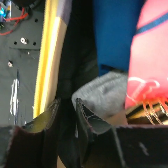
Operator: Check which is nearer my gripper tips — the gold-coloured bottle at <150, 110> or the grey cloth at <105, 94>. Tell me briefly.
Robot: Closer one's the grey cloth.
